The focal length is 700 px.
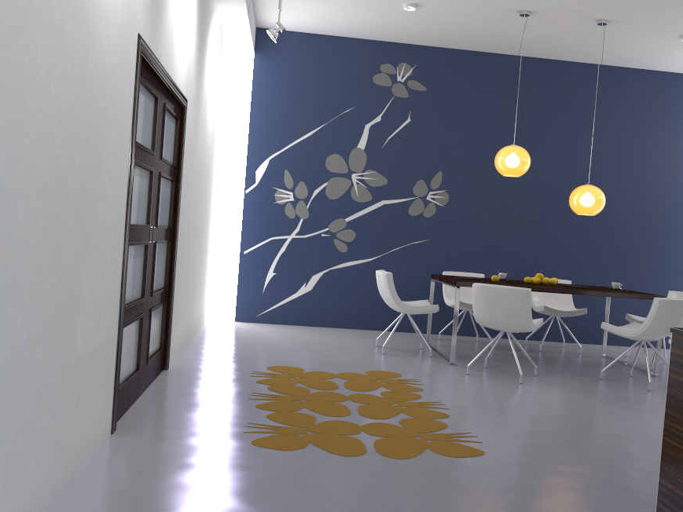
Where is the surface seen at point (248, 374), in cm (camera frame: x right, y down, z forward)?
(-71, 91, 535)

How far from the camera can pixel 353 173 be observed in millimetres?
8410

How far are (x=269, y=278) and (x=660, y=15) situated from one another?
502cm

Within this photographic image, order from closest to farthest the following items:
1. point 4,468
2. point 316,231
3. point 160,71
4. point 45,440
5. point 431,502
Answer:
point 4,468
point 45,440
point 431,502
point 160,71
point 316,231

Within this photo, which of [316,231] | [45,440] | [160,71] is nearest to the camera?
[45,440]

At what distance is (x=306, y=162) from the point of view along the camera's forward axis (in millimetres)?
8360

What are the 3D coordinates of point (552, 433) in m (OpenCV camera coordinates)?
(1.31, 1.10, 4.28)

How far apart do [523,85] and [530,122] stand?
0.46 m

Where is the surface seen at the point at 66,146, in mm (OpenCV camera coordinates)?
(-1003, -400, 2567)

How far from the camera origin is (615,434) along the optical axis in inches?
171

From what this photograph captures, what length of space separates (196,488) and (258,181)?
569 cm

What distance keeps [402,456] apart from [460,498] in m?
0.57

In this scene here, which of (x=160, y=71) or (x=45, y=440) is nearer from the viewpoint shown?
(x=45, y=440)

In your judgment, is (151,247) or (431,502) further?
(151,247)

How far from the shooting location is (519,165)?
6843 millimetres

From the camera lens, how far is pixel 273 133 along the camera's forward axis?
27.3 ft

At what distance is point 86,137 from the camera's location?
281cm

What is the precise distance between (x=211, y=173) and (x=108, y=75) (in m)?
4.38

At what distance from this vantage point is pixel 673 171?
28.7 feet

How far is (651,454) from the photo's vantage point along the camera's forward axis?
3.97 m

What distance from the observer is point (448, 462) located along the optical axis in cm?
356

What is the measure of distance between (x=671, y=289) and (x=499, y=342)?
2.47 metres
